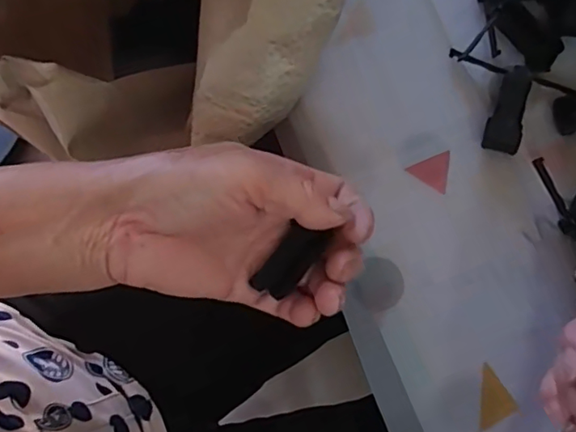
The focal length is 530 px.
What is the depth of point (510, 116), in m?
0.30
